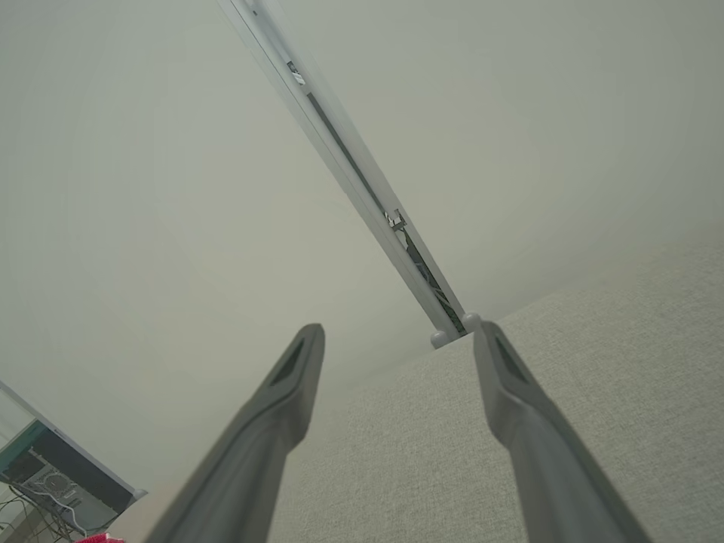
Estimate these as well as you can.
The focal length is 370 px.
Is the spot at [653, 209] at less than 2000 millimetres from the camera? Yes
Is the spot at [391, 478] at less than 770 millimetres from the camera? Yes
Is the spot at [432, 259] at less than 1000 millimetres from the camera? Yes
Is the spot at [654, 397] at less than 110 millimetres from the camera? No
